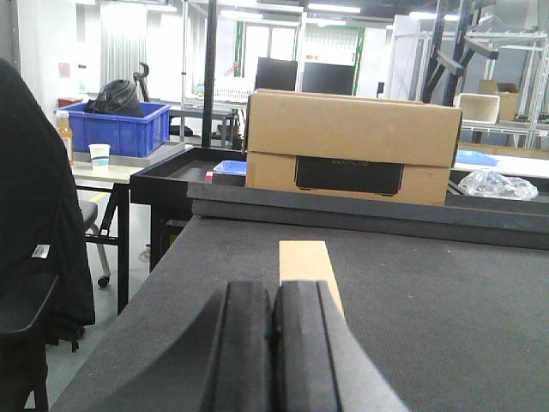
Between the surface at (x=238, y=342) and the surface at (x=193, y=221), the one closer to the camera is the surface at (x=238, y=342).
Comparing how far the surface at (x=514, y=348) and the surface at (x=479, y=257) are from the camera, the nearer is the surface at (x=514, y=348).
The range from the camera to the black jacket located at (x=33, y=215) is 96.4 cm.
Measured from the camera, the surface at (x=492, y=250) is 90.9 cm away.
